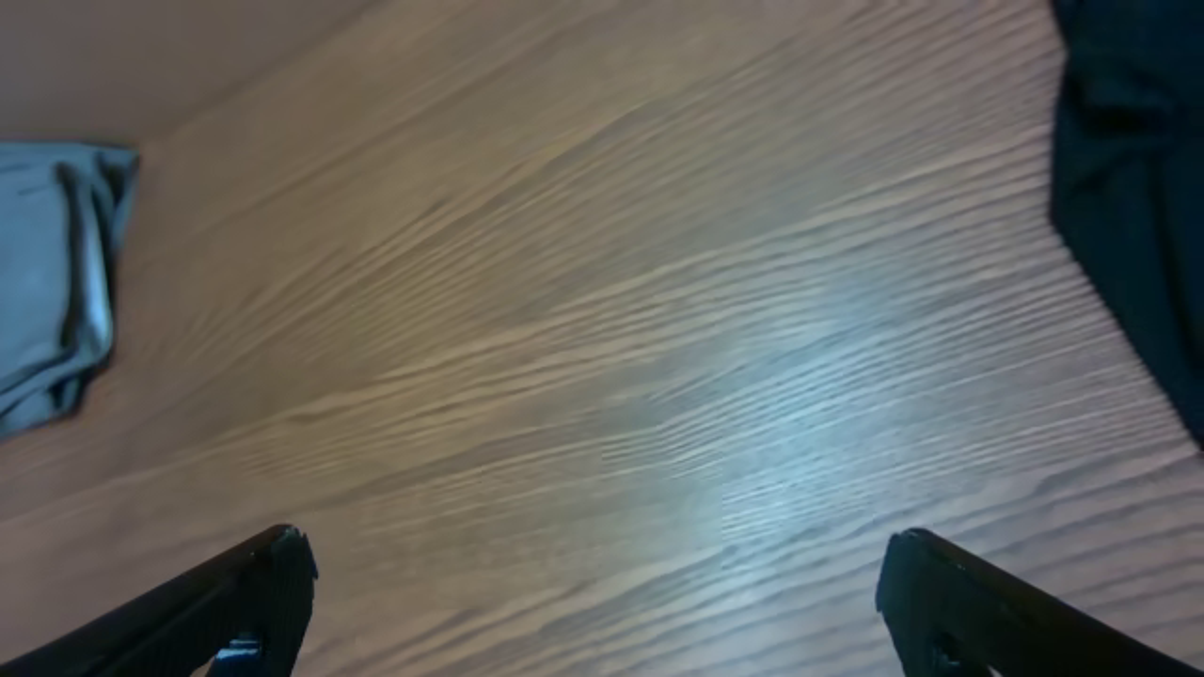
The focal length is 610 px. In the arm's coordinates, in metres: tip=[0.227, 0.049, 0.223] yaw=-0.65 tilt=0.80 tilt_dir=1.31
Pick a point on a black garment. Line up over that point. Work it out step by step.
Black garment: pixel (1125, 209)
Going straight down, the gripper lands at: (769, 533)
Offset right in the image ~ 0.170 m
Offset up in the image ~ 0.143 m
Image right, in the arm's axes = (cos(yaw), sin(yaw)) = (cos(-0.65), sin(-0.65)) = (0.796, -0.605)
Image up, in the arm's axes = (-sin(yaw), cos(yaw)) = (0.605, 0.796)
Move = offset right * image right + offset up * image up = 0.170 * (0.796, -0.605) + 0.143 * (0.605, 0.796) = (0.222, 0.011) m
Goal = tip + move = (0.227, 0.049) + (0.222, 0.011) = (0.449, 0.060) m
Length of the move = sqrt(0.222**2 + 0.011**2) = 0.222 m
Already lined up (within 0.02 m)? 0.222 >= 0.02, so no
